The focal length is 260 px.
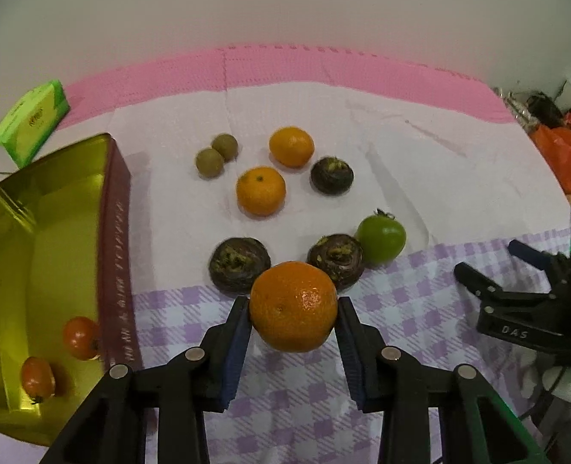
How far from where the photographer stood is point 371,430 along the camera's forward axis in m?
0.13

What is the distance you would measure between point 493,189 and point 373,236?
0.23 m

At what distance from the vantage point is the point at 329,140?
0.25 m

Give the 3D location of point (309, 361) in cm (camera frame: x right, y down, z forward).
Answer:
(1.5, 8.3, 15.5)

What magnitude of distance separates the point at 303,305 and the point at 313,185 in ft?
0.47

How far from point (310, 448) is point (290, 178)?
21.0 cm

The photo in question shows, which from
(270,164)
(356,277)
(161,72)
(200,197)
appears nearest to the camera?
(356,277)

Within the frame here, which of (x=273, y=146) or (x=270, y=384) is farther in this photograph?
(x=273, y=146)

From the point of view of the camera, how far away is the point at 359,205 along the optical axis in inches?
8.64

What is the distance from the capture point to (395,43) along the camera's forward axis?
1.209ft

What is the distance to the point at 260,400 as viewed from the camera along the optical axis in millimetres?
139

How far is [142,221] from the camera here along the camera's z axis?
0.19 meters

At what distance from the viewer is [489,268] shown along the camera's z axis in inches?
7.90

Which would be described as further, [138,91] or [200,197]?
[138,91]

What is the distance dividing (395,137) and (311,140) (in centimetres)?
11.7

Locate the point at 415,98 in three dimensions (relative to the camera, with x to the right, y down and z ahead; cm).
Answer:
(20.0, -20.9, 33.5)

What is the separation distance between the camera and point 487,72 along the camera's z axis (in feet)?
1.32
